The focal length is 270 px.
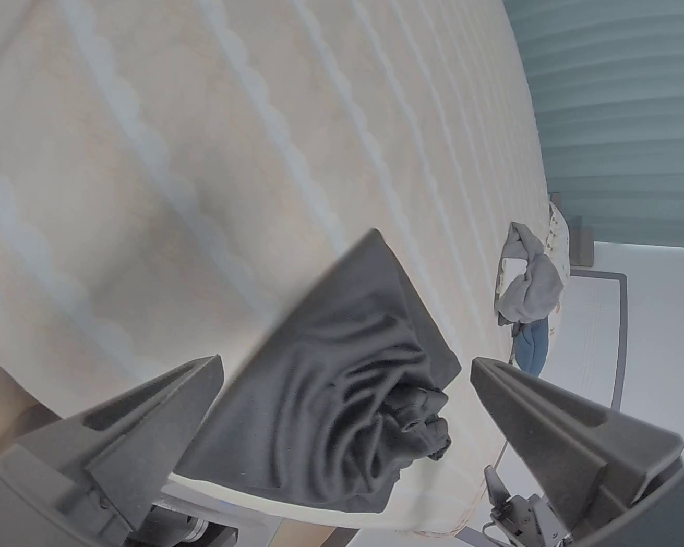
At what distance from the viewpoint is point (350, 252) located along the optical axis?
21.3 cm

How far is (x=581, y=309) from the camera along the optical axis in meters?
1.117

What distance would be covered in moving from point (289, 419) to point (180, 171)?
0.543 feet

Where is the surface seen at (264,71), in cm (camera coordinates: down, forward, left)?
(-12.8, 14.1, 5.1)

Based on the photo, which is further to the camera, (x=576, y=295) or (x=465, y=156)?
(x=576, y=295)

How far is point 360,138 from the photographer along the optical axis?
0.206 m

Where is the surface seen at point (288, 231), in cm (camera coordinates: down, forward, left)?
(-2.7, 17.5, 3.5)

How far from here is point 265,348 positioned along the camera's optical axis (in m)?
0.164

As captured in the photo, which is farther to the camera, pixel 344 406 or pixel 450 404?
pixel 450 404

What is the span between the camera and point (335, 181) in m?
0.195

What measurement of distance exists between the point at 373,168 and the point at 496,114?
457mm

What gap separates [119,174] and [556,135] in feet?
5.724

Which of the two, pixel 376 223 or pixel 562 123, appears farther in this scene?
pixel 562 123

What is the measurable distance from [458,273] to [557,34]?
1367 millimetres

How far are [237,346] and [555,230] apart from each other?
1.446 meters

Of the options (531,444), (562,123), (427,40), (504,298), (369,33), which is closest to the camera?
(531,444)

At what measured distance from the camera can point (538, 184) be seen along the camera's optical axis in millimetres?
880

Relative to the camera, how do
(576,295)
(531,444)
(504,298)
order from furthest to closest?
(576,295) > (504,298) > (531,444)

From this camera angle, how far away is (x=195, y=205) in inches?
5.20

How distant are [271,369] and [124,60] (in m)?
0.192

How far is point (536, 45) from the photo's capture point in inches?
31.60

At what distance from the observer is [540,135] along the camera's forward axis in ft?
3.770

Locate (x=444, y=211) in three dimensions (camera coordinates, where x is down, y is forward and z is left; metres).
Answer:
(-0.075, 0.321, -0.130)
